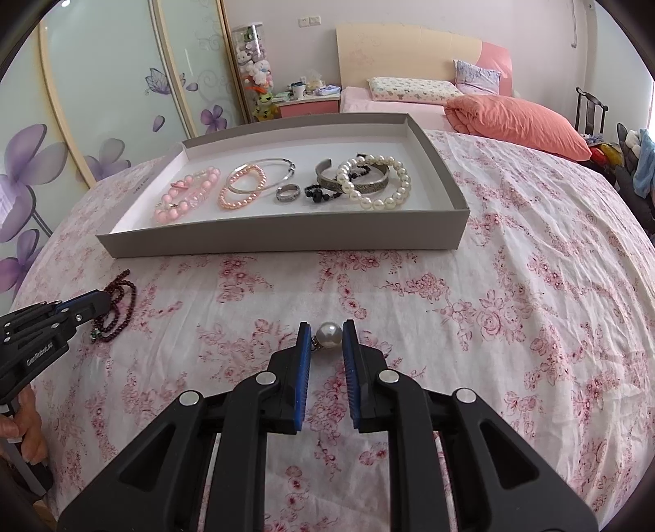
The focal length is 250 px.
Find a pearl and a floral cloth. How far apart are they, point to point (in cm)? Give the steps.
Pearl: pixel (328, 335), depth ≈ 12.1 cm
Floral cloth: pixel (537, 314), depth ≈ 11.6 cm
Offset in the image plane ≈ 13.2 cm
Depth offset = 12.1 − 11.6 = 0.5 cm
Distance = √(offset in the image plane² + depth offset²) = √(13.2² + 0.5²) = 13.2 cm
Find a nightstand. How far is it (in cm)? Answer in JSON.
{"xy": [312, 104], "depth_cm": 154.0}
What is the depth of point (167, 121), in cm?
103.3
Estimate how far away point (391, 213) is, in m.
0.137
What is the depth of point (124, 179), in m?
0.354
